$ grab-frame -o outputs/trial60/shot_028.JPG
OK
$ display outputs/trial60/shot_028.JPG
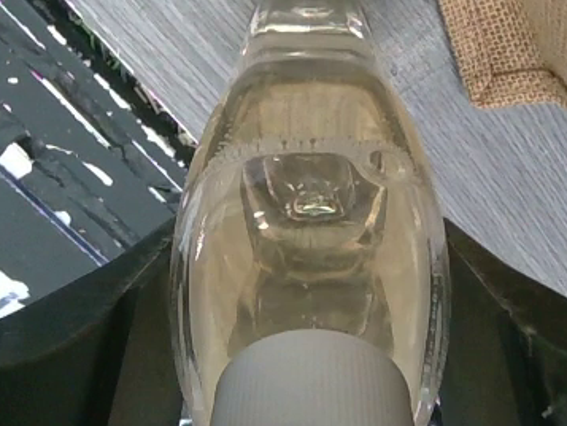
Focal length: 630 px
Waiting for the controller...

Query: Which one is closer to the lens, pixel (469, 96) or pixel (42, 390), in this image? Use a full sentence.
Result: In the depth comparison of pixel (469, 96) and pixel (42, 390), the closer one is pixel (42, 390).
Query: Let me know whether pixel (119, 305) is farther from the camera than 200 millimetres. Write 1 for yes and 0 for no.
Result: 0
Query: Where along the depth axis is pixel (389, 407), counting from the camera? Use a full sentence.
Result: In this image, the depth of pixel (389, 407) is roughly 86 millimetres.
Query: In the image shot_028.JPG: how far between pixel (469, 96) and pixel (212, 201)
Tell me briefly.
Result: The Euclidean distance from pixel (469, 96) to pixel (212, 201) measures 155 millimetres.
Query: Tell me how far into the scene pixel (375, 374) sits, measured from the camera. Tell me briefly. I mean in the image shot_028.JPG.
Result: The camera is separated from pixel (375, 374) by 88 millimetres.
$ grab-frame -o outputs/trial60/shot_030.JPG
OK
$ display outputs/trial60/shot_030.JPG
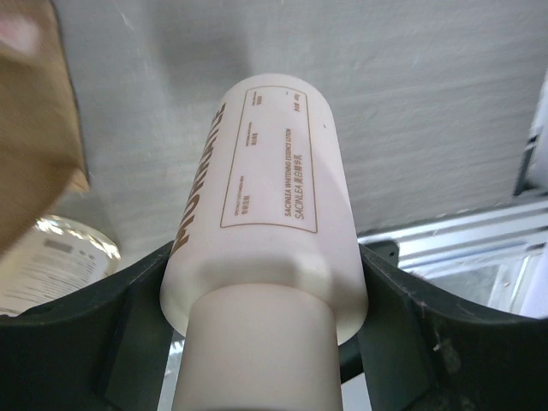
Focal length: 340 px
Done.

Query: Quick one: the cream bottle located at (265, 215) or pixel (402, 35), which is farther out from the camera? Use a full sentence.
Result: Checking pixel (402, 35) against the cream bottle located at (265, 215), the farther from the camera turns out to be pixel (402, 35).
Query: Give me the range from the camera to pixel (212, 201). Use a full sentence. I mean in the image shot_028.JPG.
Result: From where the picture was taken, pixel (212, 201) is about 112 millimetres away.
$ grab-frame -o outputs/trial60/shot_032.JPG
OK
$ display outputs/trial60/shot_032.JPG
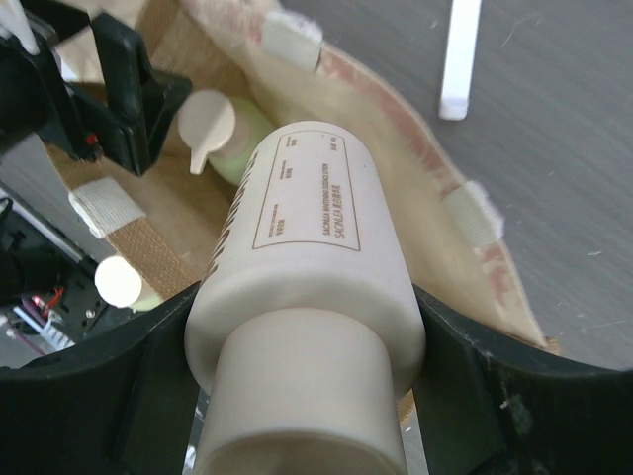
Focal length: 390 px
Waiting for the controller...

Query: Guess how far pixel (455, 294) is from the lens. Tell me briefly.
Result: The photo places pixel (455, 294) at a depth of 301 millimetres.
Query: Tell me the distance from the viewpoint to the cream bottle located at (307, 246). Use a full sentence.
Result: Measured from the camera, the cream bottle located at (307, 246) is 105 millimetres away.
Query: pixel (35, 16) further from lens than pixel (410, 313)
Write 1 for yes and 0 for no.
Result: 1
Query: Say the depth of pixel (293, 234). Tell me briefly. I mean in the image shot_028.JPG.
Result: The depth of pixel (293, 234) is 105 millimetres.
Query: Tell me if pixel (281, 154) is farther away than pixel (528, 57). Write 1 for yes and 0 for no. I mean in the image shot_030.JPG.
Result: 0
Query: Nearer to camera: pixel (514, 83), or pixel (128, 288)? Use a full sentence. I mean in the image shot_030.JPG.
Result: When pixel (514, 83) and pixel (128, 288) are compared by distance to the camera, the closer is pixel (128, 288).
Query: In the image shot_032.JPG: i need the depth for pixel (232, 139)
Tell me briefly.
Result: Pixel (232, 139) is at a depth of 301 millimetres.
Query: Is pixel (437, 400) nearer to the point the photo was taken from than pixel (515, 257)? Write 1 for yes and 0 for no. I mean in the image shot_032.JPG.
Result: 1
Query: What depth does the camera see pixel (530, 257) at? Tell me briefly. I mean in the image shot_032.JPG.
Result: From the lens, pixel (530, 257) is about 442 millimetres away.
